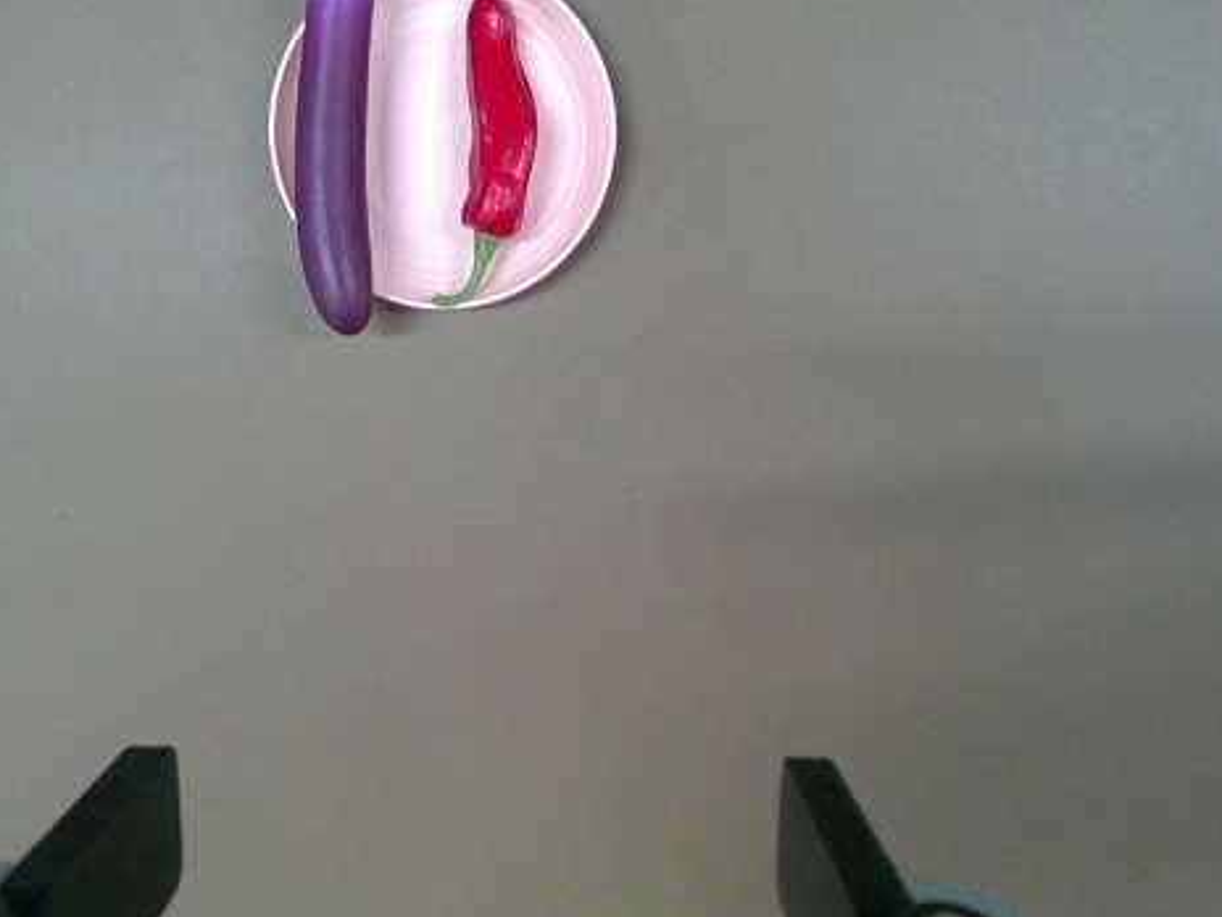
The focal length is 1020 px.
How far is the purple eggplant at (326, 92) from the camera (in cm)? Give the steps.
Real size ≈ 3.6 cm
Endpoints: (299, 92), (367, 93)
Size in the image = √((367 − 299)² + (93 − 92)²) = 68 px
Distance from the camera = focal length × real size / size in the image = 1020 × 3.6 / 68 = 54.0 cm
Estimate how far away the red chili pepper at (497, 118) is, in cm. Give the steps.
Real size ≈ 15.5 cm
Endpoints: (478, 287), (510, 10)
Size in the image = √((510 − 478)² + (287 − 10)²) = 279 px
Distance from the camera = focal length × real size / size in the image = 1020 × 15.5 / 279 = 56.7 cm
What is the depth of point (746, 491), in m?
0.63
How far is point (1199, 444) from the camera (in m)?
0.62
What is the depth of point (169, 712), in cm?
66.7
